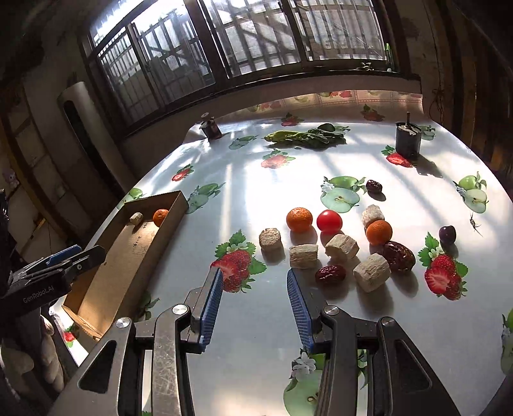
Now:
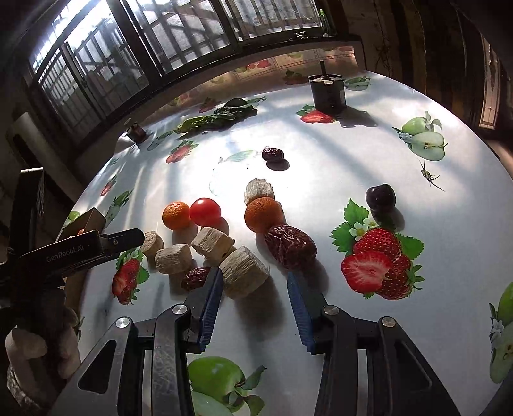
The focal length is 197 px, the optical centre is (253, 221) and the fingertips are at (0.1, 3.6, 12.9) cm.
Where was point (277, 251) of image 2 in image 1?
[392, 259]
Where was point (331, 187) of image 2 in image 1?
[416, 221]
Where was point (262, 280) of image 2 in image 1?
[386, 278]
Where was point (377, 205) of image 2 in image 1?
[445, 239]
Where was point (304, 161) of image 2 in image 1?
[396, 197]
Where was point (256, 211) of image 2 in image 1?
[380, 229]
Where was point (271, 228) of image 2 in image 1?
[388, 243]
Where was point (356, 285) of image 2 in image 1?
[432, 288]
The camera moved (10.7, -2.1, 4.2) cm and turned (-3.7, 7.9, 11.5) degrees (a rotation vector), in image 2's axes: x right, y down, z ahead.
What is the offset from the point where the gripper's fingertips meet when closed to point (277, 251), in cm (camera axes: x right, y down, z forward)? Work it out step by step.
Match in image 1: (392, 259)
Lens distortion: too large to triangulate
Estimated depth ≈ 14.2 cm
Right of the camera = (x - centre x) * depth / focal length = (277 - 253) * 14.2 / 197 = 1.7 cm
Down from the camera = (y - centre y) * depth / focal length = (251 - 221) * 14.2 / 197 = 2.2 cm
Offset = (right, down, depth) - fingertips = (1.7, 2.2, 14.2) - (0.1, 3.6, 12.9) = (1.6, -1.4, 1.3) cm
Between the fingers? no
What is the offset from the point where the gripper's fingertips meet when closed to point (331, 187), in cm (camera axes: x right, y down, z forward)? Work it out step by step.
Match in image 1: (416, 221)
Lens distortion: too large to triangulate
Estimated depth ≈ 18.1 cm
Right of the camera ≈ 7.7 cm
Down from the camera ≈ -3.3 cm
Offset = (right, down, depth) - fingertips = (7.7, -3.3, 18.1) - (0.1, 3.6, 12.9) = (7.6, -6.9, 5.2) cm
Between the fingers? no
